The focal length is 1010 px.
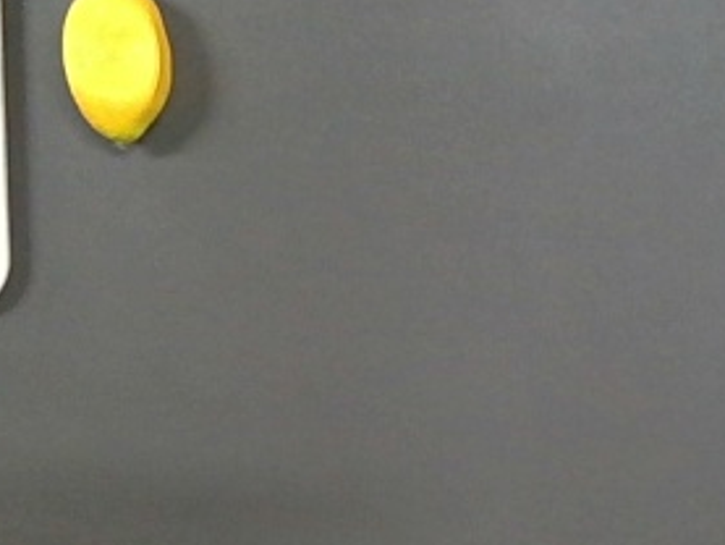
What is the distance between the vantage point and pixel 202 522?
633mm

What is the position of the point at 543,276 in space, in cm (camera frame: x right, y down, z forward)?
(10.9, 0.3, 60.5)

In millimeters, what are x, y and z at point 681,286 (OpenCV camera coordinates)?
(193, 9, 599)

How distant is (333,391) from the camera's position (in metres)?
0.620

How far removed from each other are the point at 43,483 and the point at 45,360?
0.079m

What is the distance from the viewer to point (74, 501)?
637 mm

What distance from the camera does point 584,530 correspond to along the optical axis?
614mm

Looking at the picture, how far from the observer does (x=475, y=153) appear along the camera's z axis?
60.3 centimetres

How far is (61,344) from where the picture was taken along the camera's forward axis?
0.630m

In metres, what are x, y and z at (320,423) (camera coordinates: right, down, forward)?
(-0.025, 0.094, 0.622)

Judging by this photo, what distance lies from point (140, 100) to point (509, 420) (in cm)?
28.2

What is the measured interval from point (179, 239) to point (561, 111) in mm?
238

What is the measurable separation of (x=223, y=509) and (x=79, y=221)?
0.196 metres

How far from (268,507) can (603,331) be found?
0.771 ft

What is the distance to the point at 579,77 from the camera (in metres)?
0.596

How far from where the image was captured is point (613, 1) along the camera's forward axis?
591 millimetres

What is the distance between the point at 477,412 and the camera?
0.614 meters

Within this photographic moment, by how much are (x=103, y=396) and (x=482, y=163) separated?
0.891 feet
